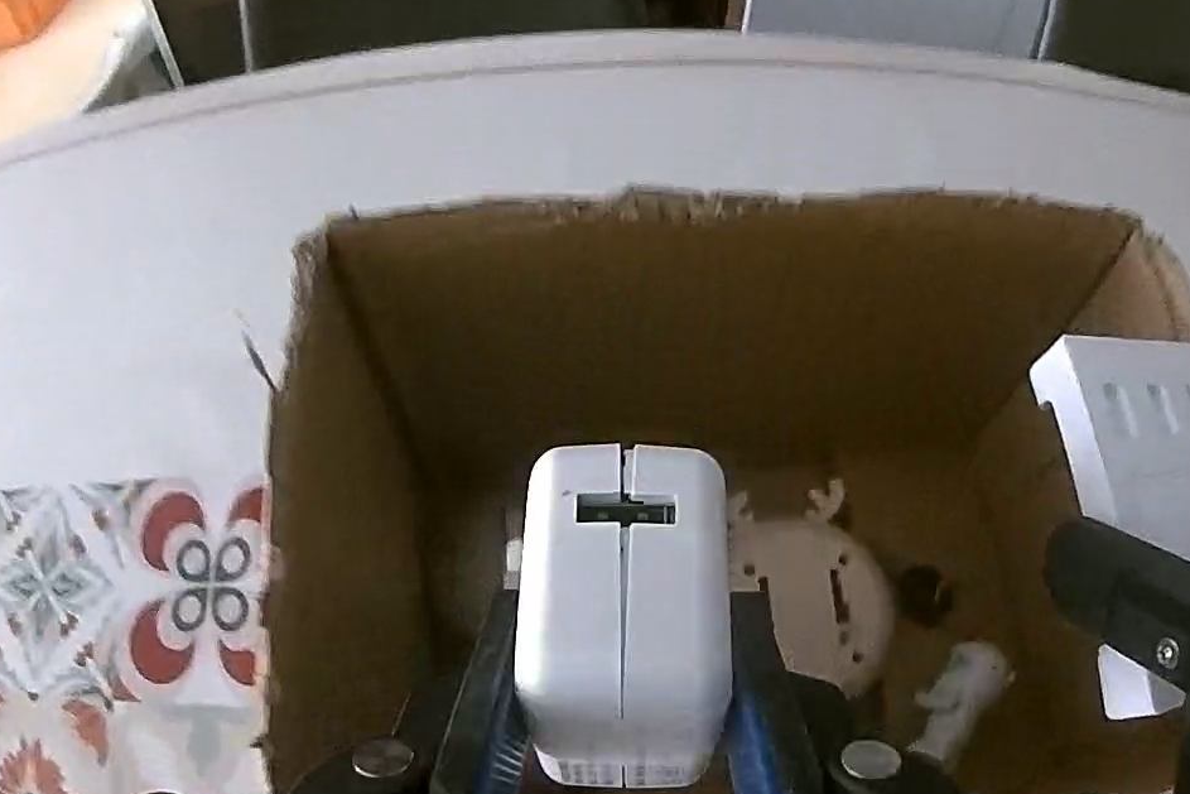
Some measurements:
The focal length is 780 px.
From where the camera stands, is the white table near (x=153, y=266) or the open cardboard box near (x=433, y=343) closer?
The open cardboard box.
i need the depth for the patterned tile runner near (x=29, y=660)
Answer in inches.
10.0 inches.
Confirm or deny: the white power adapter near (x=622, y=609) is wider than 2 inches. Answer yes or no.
No.
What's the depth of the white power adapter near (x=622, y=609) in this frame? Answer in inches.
3.9 inches.
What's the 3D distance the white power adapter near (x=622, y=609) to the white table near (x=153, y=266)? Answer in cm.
38.2 centimetres.
